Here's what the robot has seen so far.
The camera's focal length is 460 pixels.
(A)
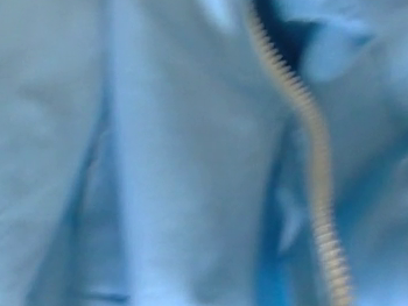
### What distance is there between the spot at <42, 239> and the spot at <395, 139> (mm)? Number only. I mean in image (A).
165

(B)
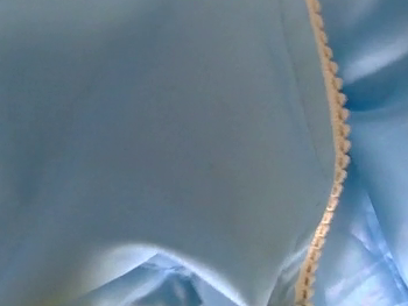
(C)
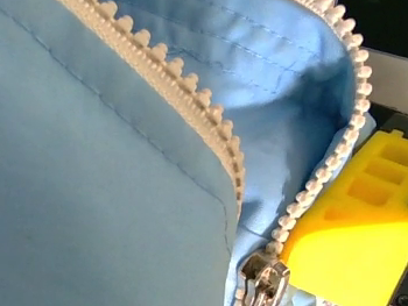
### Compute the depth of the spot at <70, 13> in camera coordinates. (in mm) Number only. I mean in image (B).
84

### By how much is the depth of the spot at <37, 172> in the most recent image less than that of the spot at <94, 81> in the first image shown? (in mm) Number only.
111

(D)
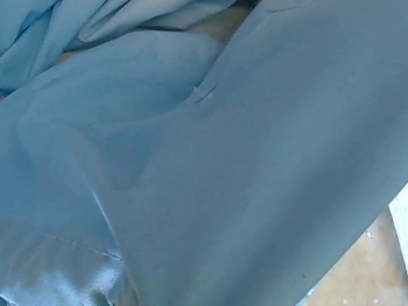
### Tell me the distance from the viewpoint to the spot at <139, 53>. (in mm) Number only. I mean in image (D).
336

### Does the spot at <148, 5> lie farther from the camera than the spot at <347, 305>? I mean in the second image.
Nope.

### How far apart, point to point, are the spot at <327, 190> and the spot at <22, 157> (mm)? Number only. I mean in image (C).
85

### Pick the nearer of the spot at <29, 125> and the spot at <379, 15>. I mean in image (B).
spot at <29, 125>

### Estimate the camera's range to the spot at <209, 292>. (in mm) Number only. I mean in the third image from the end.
88

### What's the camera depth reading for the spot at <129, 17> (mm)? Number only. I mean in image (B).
86

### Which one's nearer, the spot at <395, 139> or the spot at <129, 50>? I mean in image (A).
spot at <129, 50>

